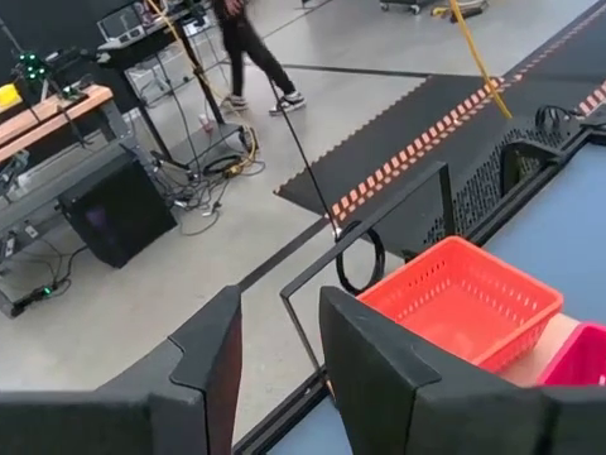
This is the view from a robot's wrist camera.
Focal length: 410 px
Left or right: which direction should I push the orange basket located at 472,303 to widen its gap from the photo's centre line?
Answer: Right.
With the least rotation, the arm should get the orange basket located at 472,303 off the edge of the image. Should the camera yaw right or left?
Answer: Left.
